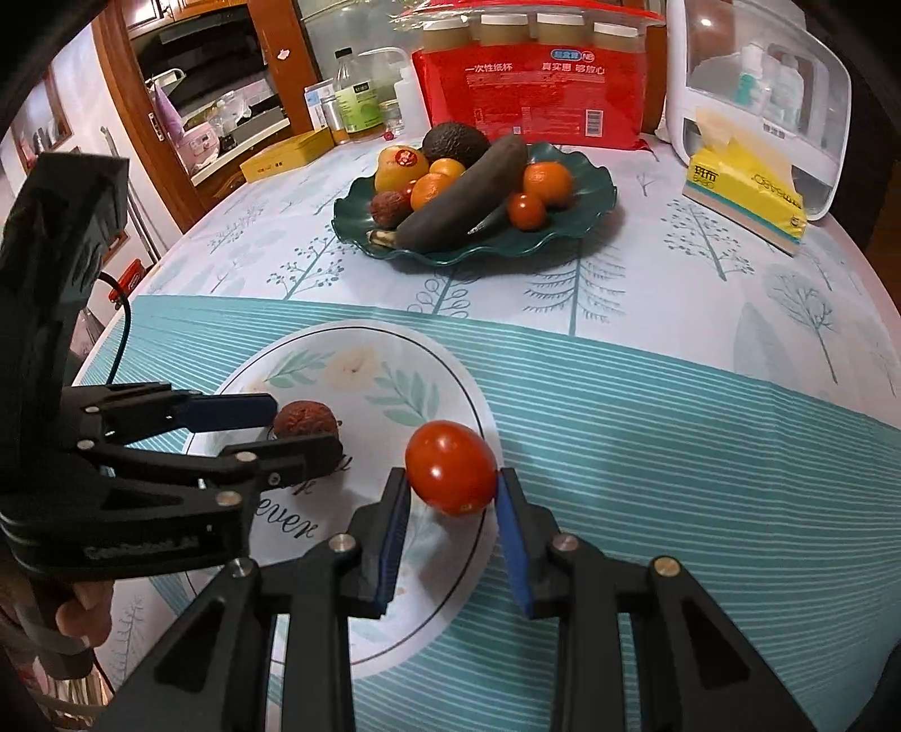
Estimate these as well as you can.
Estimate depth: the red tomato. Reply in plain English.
It's about 11 cm away.
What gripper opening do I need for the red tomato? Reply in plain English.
Somewhere near 3 cm.
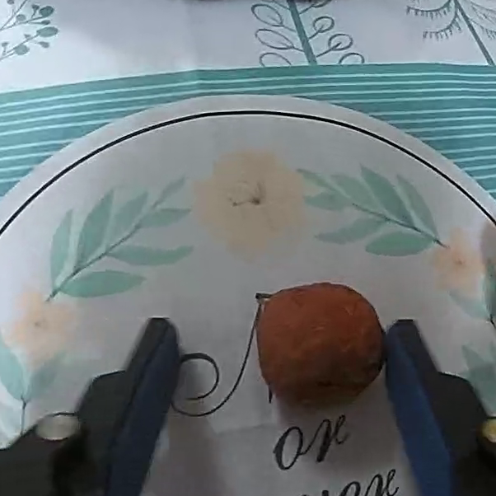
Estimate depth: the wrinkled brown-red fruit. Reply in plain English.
It's about 11 cm away.
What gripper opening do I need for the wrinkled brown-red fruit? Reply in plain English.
Somewhere near 3 cm.
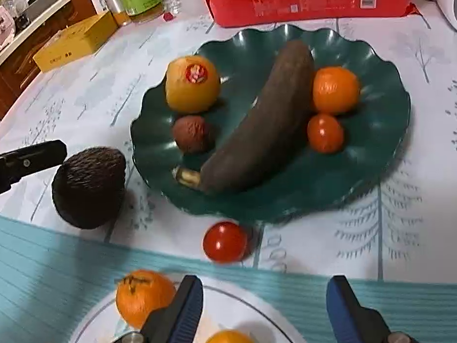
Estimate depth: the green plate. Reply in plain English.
It's about 20 cm away.
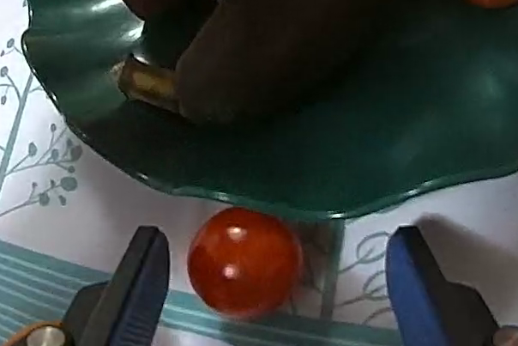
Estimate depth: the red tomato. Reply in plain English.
It's about 11 cm away.
